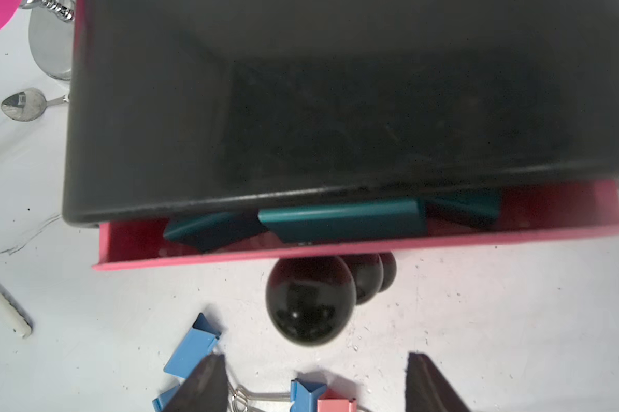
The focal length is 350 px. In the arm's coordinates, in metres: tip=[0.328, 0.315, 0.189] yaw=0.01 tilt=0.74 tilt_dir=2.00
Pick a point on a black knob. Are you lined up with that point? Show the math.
Black knob: at (309, 297)
Where the gripper would land if lowered straight down: (399, 299)
Offset right in the picture ≈ -0.008 m
Offset up in the picture ≈ 0.017 m
Picture right, in the arm's axes = (cos(yaw), sin(yaw)) = (cos(0.01), sin(0.01)) = (1.000, 0.010)
Picture up, in the arm's axes = (-sin(yaw), cos(yaw)) = (-0.010, 1.000)
Move = offset right × picture right + offset up × picture up = -0.008 × (1.000, 0.010) + 0.017 × (-0.010, 1.000) = (-0.008, 0.017) m
Target = tip + move = (0.328, 0.315) + (-0.008, 0.017) = (0.320, 0.332) m
Length of the move = √((-0.008)² + 0.017²) = 0.019 m
Lined up (within 0.02 m)? 0.019 < 0.02, so yes
